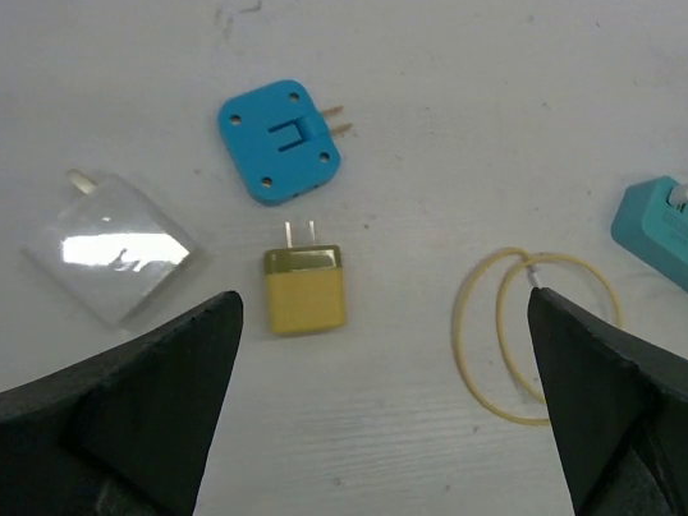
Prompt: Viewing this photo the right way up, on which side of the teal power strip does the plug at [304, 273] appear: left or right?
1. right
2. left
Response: 2

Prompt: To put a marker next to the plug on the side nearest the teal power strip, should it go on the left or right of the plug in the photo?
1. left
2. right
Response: 2

